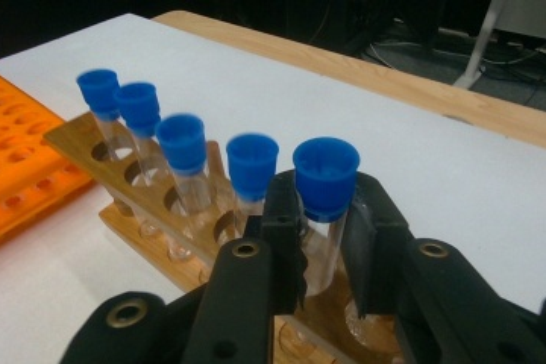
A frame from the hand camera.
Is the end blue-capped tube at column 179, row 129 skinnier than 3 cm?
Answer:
yes
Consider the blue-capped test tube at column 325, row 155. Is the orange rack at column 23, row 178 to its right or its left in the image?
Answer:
left
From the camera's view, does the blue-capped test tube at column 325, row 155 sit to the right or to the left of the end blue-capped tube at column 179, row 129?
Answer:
right
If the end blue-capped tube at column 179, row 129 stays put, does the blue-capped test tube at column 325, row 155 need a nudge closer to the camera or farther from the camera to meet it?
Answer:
farther
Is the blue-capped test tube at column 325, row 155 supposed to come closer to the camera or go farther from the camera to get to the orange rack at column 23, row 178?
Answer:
farther
